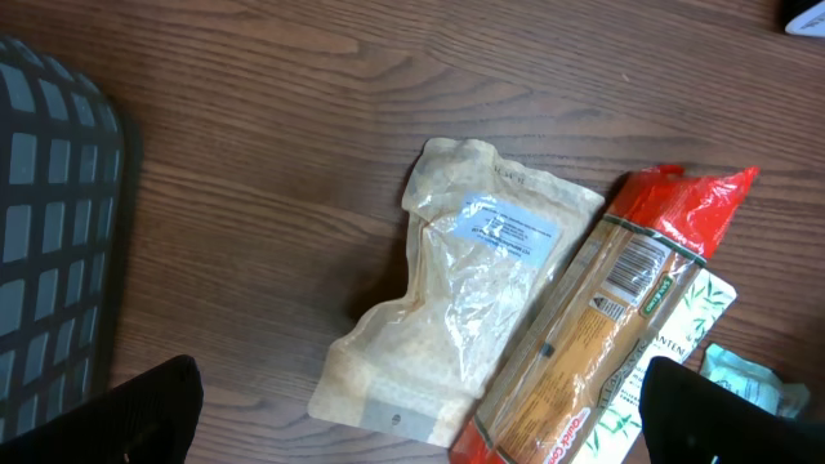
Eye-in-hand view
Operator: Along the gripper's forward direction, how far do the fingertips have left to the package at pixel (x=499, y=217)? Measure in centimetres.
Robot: 18.9 cm
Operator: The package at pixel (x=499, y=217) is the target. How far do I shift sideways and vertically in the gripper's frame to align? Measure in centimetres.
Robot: 5.8 cm right, 4.2 cm down
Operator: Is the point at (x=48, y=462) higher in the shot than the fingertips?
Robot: no
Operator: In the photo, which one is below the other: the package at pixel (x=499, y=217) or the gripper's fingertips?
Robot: the gripper's fingertips
